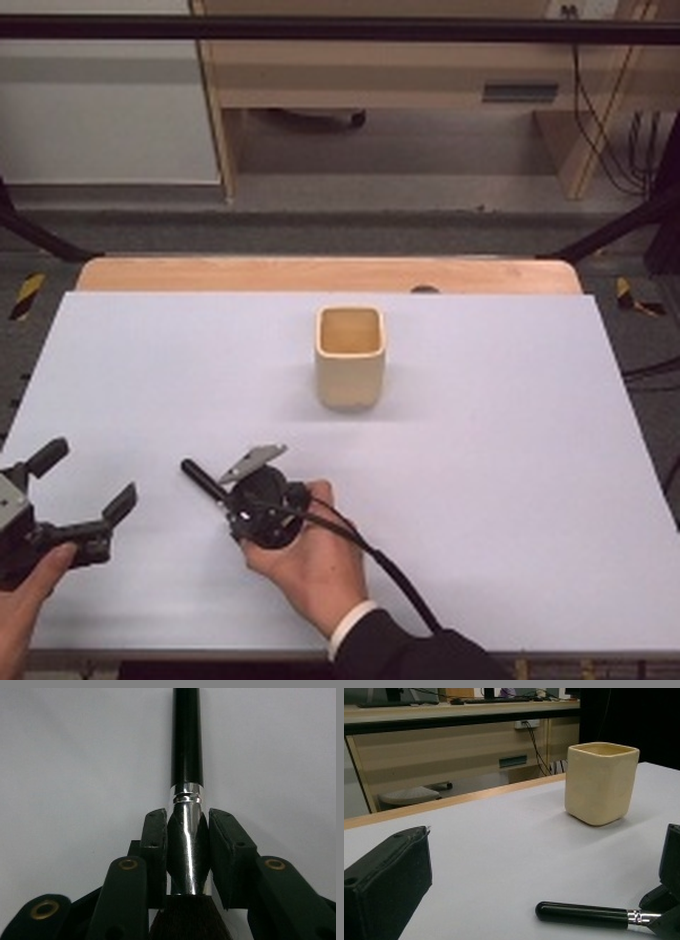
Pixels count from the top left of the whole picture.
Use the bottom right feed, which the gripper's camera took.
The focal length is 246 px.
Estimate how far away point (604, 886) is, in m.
0.265
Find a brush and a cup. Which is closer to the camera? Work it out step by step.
Brush: at (580, 914), depth ~ 21.5 cm
Cup: at (601, 783), depth ~ 33.8 cm
Comparison: 21.5 < 33.8
Closer to the camera: brush
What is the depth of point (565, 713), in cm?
138.7
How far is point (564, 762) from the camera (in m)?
1.934
